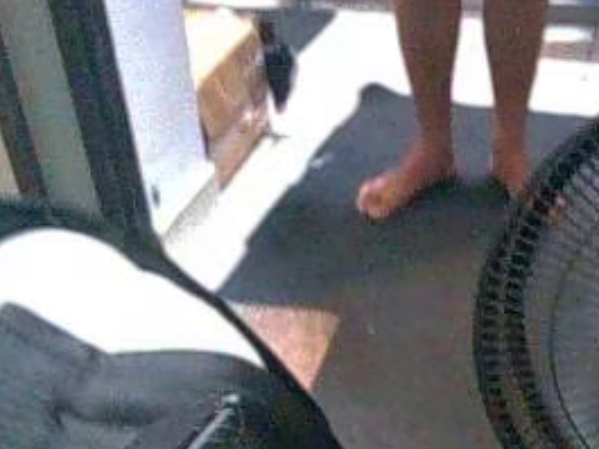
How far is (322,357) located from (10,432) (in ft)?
3.027

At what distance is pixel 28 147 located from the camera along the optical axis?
1143mm

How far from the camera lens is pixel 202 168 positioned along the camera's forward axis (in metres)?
1.495

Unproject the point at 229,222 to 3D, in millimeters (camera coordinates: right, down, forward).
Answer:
(-112, 0, 1536)

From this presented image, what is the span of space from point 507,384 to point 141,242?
10.06 inches

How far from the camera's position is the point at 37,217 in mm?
452

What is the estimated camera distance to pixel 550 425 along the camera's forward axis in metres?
0.573

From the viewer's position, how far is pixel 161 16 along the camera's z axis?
1.354 m

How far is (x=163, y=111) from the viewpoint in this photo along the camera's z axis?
4.530 ft

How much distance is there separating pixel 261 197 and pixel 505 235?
105.5 centimetres

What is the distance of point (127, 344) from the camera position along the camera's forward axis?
1.288ft

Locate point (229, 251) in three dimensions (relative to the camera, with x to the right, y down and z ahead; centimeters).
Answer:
(-10.8, 4.6, 146.8)

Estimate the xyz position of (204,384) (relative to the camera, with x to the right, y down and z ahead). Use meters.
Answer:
(-0.037, 0.064, 0.363)

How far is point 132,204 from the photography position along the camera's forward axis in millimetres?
1330

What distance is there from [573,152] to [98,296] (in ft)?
0.938

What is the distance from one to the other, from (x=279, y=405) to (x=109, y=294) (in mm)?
98

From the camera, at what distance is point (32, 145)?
45.41 inches

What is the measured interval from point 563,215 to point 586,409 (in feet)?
0.421
